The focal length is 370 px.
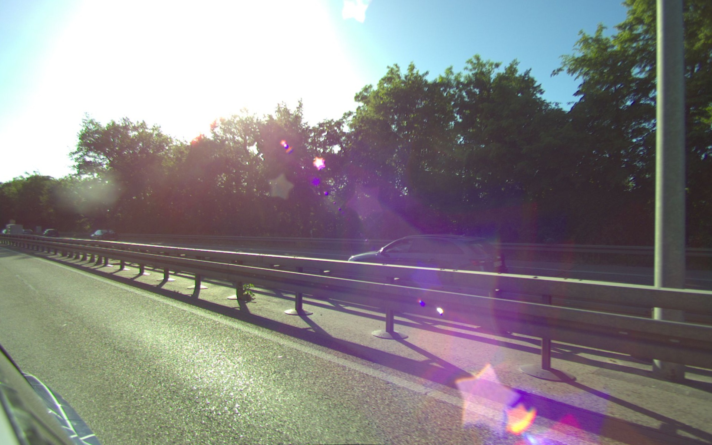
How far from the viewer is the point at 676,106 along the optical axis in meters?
3.66

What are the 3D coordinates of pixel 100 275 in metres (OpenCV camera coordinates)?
(-8.04, 1.70, 11.89)

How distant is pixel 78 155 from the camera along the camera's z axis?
58.1 metres

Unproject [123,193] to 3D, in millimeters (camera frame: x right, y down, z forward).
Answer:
(-37356, -4490, 60862)

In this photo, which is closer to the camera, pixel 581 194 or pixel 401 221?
pixel 581 194

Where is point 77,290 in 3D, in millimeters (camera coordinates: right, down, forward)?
(-6668, 1656, 9047)

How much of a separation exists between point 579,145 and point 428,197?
947 centimetres

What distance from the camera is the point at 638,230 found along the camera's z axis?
16743mm

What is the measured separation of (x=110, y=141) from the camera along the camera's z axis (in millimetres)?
56950

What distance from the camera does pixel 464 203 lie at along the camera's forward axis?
2196cm

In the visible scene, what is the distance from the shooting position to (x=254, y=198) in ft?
116

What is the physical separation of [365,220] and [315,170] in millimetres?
8145

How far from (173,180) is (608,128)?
43.5 metres

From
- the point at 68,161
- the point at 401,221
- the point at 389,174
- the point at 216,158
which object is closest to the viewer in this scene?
the point at 389,174

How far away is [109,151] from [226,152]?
28.2m

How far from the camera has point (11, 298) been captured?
8136 millimetres

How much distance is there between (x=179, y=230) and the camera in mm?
48735

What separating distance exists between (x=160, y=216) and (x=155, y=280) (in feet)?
148

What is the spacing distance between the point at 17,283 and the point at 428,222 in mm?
20040

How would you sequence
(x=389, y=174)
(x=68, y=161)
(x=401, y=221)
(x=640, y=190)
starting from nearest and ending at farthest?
(x=640, y=190) → (x=389, y=174) → (x=401, y=221) → (x=68, y=161)

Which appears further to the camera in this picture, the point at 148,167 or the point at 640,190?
the point at 148,167

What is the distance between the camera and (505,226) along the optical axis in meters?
20.1

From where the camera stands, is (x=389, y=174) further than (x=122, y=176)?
No
